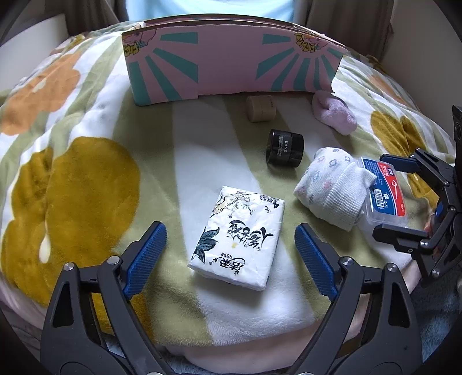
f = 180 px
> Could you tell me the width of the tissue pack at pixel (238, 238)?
Around 4.5 cm, I'd say.
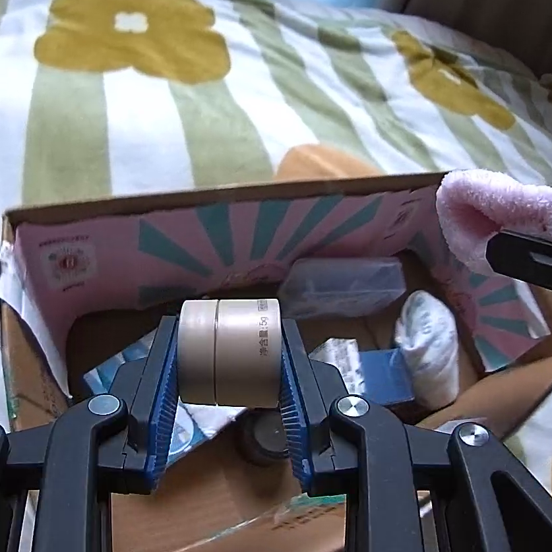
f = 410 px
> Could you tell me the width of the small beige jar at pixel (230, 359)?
Around 2.8 cm, I'd say.
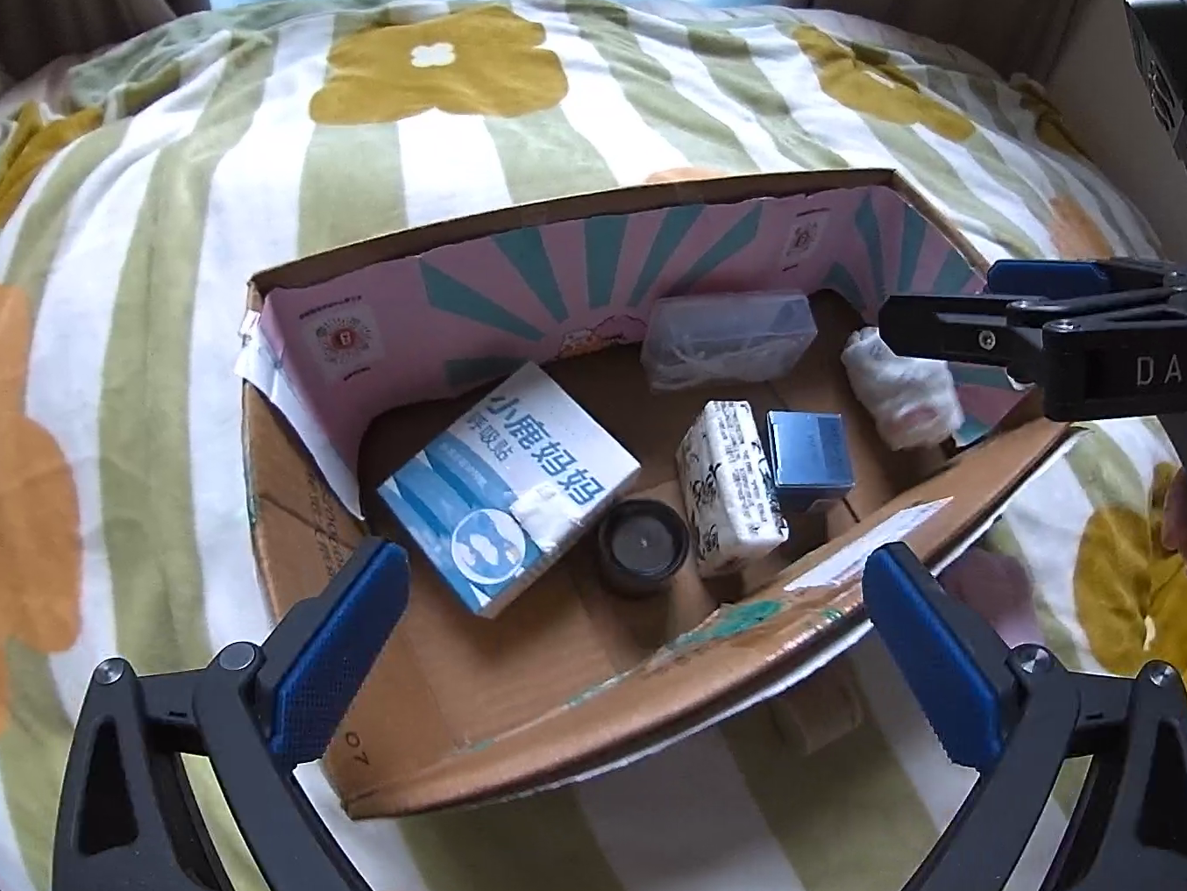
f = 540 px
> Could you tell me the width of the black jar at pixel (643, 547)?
Around 3.6 cm, I'd say.
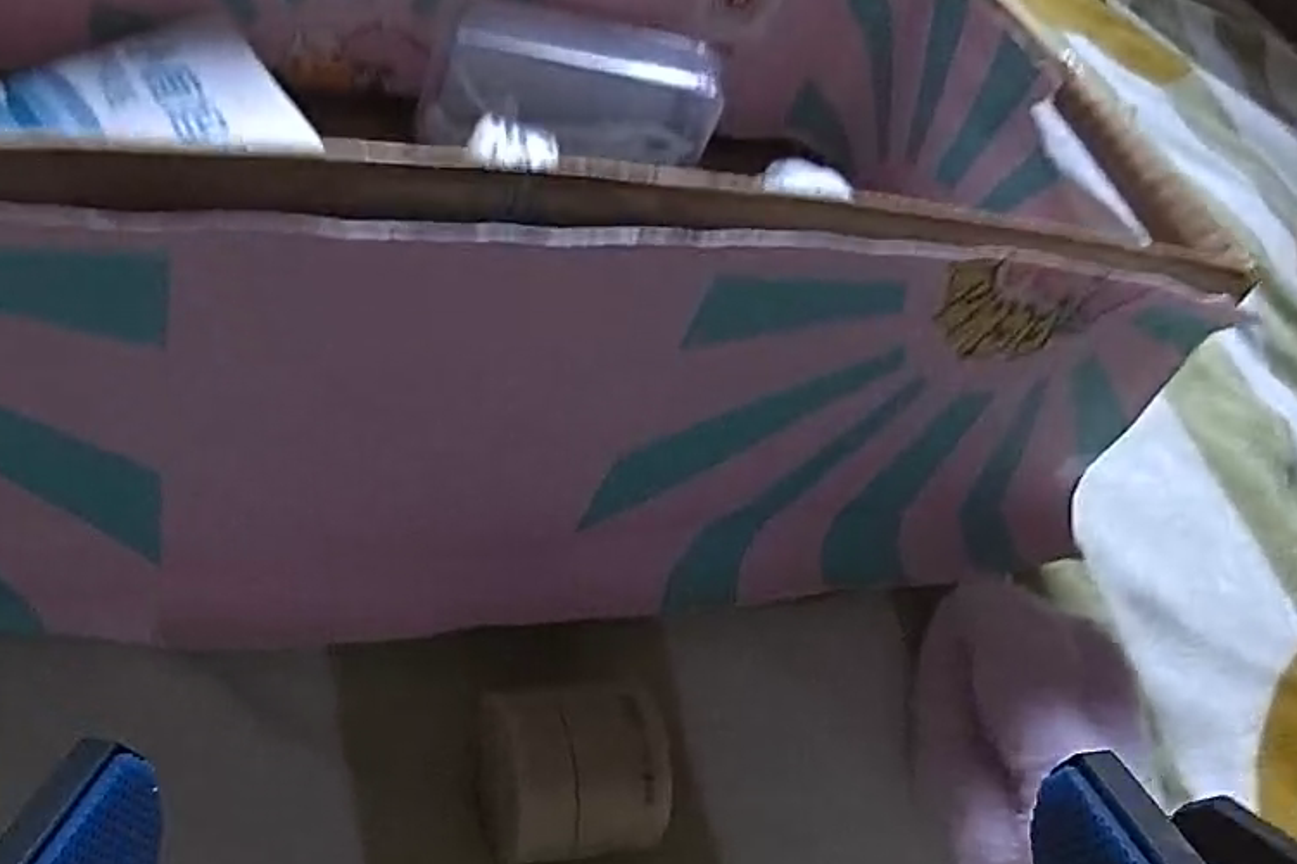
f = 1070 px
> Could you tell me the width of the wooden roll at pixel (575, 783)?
Around 3.4 cm, I'd say.
